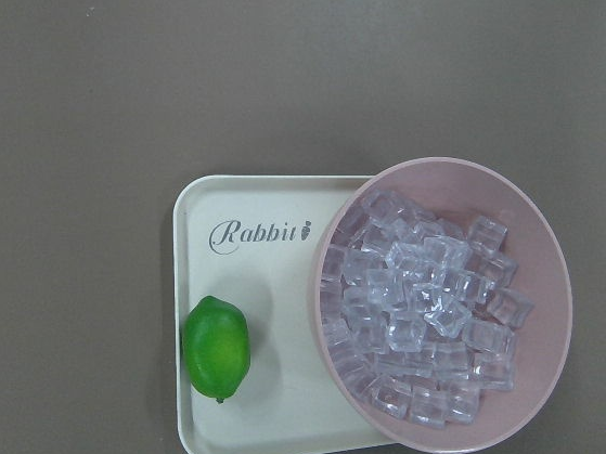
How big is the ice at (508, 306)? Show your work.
Real span ~ 3.1 cm
Edge pixels: (489, 297), (527, 315)
Span in pixels = sqrt((527 - 489)**2 + (315 - 297)**2) = 42 px
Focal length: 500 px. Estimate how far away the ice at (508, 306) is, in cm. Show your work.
Distance from the camera = focal length * real span / span in pixels = 500 * 3.1 / 42 = 36.9 cm
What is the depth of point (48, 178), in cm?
38.1
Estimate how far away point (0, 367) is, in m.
0.36
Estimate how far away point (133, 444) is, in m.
0.37
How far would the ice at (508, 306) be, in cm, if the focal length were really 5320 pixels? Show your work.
Distance from the camera = focal length * real span / span in pixels = 5320 * 3.1 / 42 = 392.7 cm
